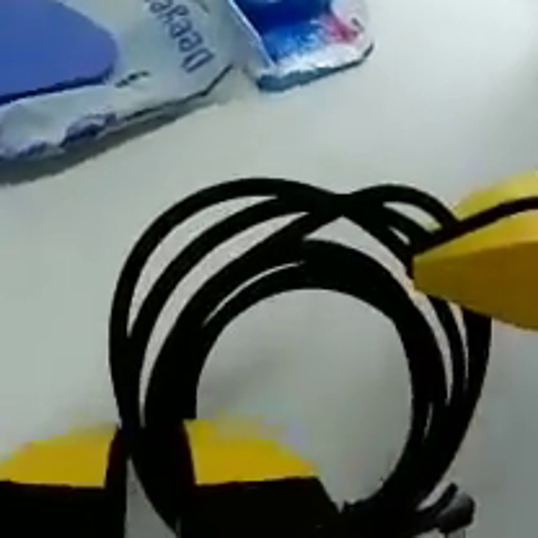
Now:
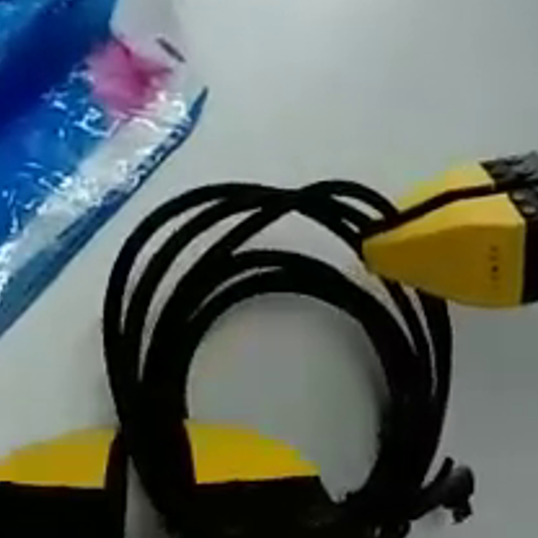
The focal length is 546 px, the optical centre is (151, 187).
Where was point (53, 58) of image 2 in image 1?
[308, 7]
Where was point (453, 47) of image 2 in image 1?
[516, 96]
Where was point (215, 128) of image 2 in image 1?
[374, 68]
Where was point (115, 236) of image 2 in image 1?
[330, 83]
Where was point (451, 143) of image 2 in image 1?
[502, 132]
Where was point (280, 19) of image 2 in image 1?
[409, 42]
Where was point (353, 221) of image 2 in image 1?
moved
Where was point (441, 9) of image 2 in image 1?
[512, 77]
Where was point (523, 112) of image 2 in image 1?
out of view
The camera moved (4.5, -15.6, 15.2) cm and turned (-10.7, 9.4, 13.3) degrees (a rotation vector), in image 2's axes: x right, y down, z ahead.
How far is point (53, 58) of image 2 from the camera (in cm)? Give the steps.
Match in image 1: (308, 7)
Lens distortion: too large to triangulate
Estimated depth ≈ 16.8 cm
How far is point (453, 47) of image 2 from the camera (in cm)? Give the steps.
Match in image 1: (516, 96)
Lens distortion: too large to triangulate
Estimated depth ≈ 31.9 cm
